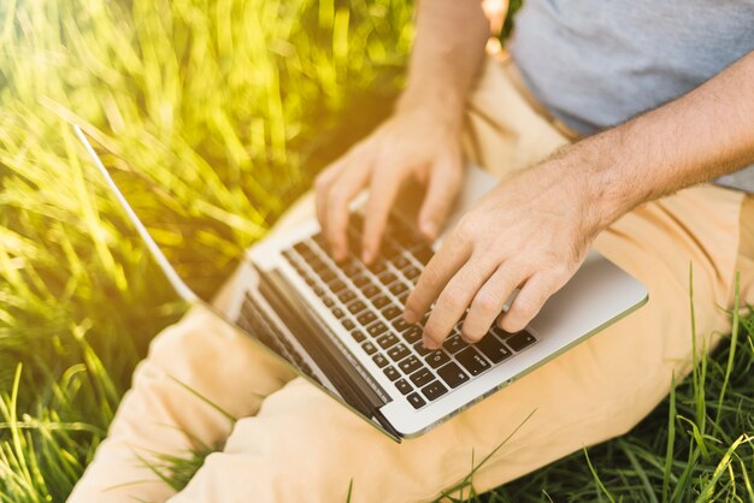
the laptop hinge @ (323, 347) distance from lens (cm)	87.3
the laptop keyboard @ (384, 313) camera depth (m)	0.879
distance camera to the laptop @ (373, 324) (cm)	87.1
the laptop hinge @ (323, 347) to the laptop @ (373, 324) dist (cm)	4.3
